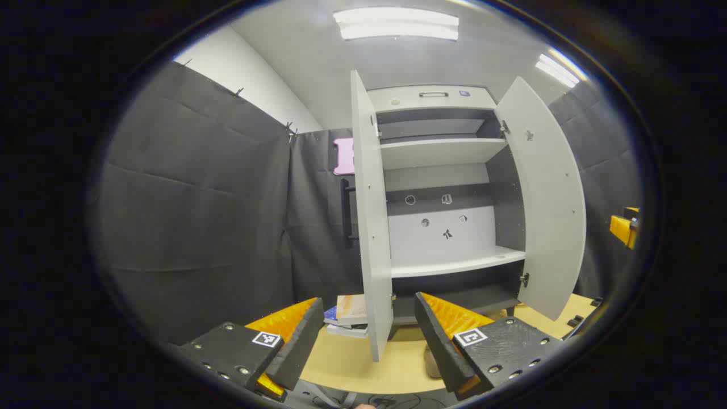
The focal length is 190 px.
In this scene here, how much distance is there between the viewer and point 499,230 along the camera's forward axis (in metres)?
0.63

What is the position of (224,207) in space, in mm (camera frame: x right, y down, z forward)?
(-717, 13, 748)

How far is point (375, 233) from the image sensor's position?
366mm

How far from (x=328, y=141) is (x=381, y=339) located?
1.42 metres

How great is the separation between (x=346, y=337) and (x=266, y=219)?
2.915 feet

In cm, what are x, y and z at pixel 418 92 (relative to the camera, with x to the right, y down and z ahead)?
(22.8, -51.2, 57.7)

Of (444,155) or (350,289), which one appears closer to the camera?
(444,155)

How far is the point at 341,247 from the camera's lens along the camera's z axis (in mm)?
1172

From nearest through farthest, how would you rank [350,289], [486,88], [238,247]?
[486,88] → [238,247] → [350,289]

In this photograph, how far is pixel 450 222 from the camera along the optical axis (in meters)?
0.72

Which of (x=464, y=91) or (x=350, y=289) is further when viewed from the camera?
(x=350, y=289)

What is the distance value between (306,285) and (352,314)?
2.117ft

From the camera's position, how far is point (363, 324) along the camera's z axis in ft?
1.95

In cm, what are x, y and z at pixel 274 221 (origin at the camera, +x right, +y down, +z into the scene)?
(-58.1, 12.8, 109.8)

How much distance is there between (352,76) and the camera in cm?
41.6

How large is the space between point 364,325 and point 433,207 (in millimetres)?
650

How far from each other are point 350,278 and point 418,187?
80.0 centimetres

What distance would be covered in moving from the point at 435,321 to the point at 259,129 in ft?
4.67

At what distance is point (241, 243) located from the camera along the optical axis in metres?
0.81

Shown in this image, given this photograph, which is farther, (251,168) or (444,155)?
(251,168)

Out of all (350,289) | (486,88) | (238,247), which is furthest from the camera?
(350,289)

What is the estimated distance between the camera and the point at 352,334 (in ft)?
1.83

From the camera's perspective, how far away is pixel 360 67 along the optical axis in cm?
154.3
